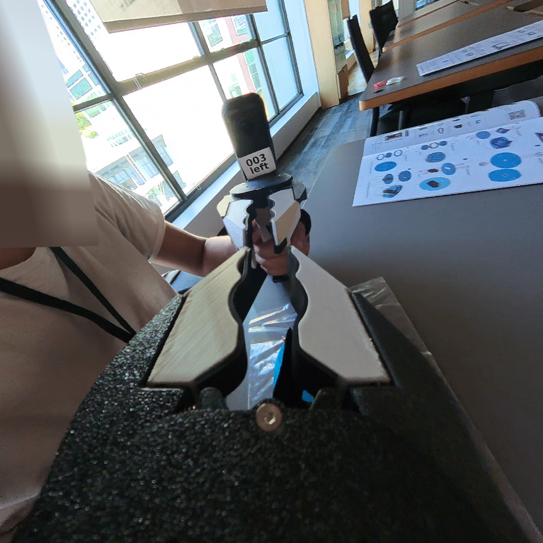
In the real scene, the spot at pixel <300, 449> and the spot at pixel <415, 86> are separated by 43.4 inches, point to point.
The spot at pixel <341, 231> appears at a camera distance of 14.5 inches.
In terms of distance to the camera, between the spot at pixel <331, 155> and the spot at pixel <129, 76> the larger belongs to the spot at pixel <129, 76>.
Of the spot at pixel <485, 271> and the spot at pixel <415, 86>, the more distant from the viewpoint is the spot at pixel <415, 86>.
